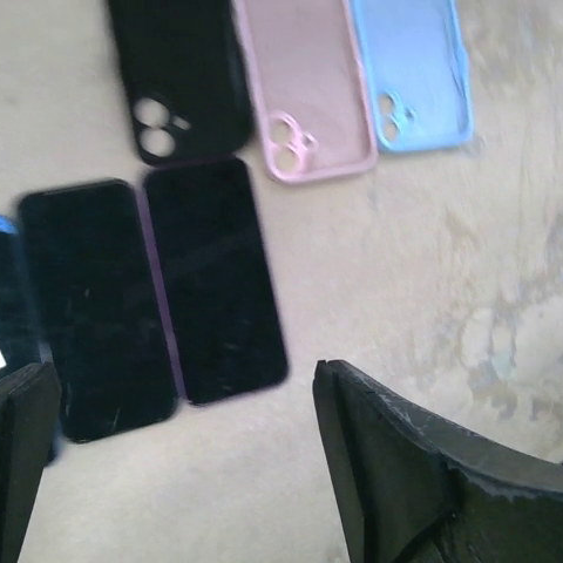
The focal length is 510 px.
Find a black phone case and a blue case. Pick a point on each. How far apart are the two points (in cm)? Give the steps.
Black phone case: at (181, 67), depth ≈ 30.6 cm
Blue case: at (413, 52), depth ≈ 34.2 cm
Offset across the image ≈ 15.8 cm
Depth offset = 34.2 − 30.6 = 3.6 cm
Total distance = √(offset across the image² + depth offset²) = √(15.8² + 3.6²) = 16.2 cm
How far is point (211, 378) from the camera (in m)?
0.308
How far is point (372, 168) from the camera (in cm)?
33.8
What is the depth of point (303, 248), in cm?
32.7
